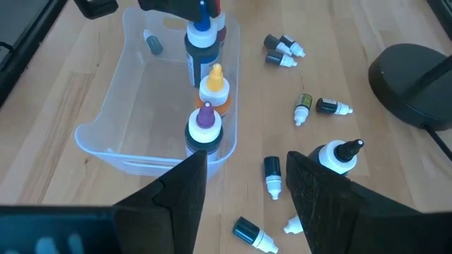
From the camera's viewpoint, on which side of the larger black-nozzled bottle at (335, 154) is the yellow pointed cap at (215, 76) not located: left or right?
right
Knock the yellow pointed cap at (215, 76) into the larger black-nozzled bottle at (335, 154): which way does the larger black-nozzled bottle at (335, 154) go on camera, right or left?
right
With scissors working down from the picture's top, which of the yellow pointed cap at (215, 76) or the larger black-nozzled bottle at (335, 154) do they reach first?
the yellow pointed cap
Which side of the photo, top or bottom, should a crop start from so that the larger black-nozzled bottle at (335, 154) disappears before the yellow pointed cap at (215, 76)?
bottom
